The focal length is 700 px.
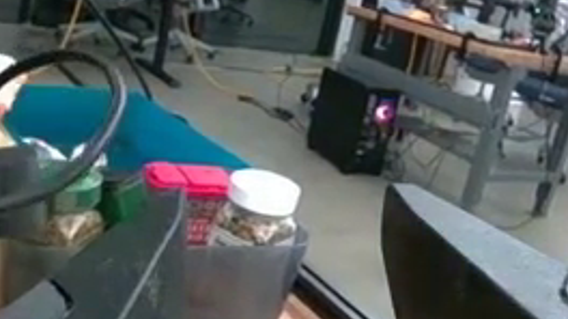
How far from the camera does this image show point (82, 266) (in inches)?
3.01

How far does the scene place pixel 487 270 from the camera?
0.078 metres

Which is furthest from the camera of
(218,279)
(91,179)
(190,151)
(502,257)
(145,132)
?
(145,132)

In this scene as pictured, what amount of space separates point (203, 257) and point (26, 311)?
355 mm

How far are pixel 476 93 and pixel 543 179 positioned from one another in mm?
542

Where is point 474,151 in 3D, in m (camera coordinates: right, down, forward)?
(0.931, -0.044, 3.519)

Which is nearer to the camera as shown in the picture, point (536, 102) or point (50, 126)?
point (50, 126)

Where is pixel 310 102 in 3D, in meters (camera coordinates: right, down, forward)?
(0.174, -0.393, 4.751)

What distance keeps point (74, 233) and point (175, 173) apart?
13.8cm

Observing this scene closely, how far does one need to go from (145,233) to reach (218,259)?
1.120 ft

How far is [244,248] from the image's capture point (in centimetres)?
42.9

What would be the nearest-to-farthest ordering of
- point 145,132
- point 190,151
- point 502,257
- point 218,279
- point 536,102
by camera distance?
point 502,257 < point 218,279 < point 190,151 < point 145,132 < point 536,102

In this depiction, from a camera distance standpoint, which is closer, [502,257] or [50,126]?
[502,257]

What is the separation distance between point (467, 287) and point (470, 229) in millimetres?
11

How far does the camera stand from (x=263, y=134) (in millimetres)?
4071

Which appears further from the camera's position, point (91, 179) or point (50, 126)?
point (50, 126)

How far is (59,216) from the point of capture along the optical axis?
37.7 cm

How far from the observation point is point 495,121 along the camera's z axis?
3300 mm

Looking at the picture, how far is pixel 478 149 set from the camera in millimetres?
3383

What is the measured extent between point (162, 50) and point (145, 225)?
4.608m

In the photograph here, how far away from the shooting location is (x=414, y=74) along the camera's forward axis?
3.725 meters

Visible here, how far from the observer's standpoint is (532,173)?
3.577 metres

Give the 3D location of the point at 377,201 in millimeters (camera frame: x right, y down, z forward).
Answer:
(443, 195, 3431)
